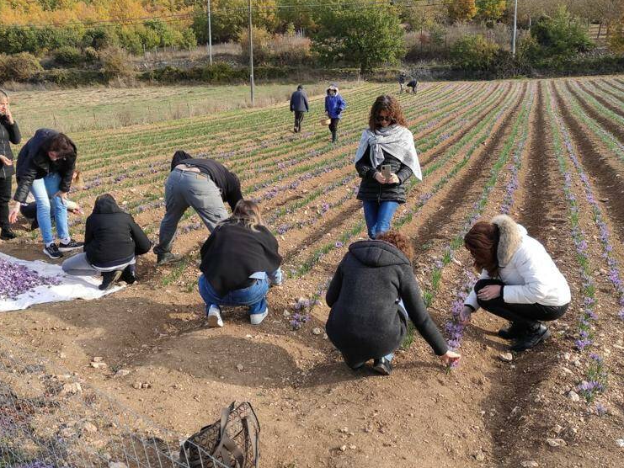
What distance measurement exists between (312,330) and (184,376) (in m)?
1.57

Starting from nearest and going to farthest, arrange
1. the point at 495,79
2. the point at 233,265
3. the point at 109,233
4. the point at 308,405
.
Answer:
the point at 308,405 → the point at 233,265 → the point at 109,233 → the point at 495,79

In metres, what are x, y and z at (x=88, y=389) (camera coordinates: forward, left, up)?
(4.52, 1.92, -1.33)

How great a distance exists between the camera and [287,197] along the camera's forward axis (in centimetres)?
1167

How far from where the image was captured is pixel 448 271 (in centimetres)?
747

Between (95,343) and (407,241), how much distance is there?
3.40 meters

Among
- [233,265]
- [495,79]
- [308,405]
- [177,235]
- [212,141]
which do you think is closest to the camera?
[308,405]

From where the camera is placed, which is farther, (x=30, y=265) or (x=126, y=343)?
(x=30, y=265)

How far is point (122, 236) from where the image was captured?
6.69 metres

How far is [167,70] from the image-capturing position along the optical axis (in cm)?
7343

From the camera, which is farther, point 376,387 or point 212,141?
point 212,141

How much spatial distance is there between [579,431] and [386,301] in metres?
1.72

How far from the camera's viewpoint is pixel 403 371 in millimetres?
5003

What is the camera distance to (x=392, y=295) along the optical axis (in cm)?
450

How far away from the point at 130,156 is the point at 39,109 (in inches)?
1310

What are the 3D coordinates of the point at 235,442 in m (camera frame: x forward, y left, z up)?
(3.73, 0.54, -1.46)

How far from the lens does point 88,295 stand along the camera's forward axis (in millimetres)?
6680

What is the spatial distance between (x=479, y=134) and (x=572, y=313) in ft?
51.4

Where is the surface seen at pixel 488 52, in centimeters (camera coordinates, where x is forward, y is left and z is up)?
(6705, -2114, 2173)

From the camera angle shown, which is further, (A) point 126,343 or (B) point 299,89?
(B) point 299,89

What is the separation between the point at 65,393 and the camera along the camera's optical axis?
437 centimetres

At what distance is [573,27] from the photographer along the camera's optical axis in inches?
2698

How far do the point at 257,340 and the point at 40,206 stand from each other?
4249 mm
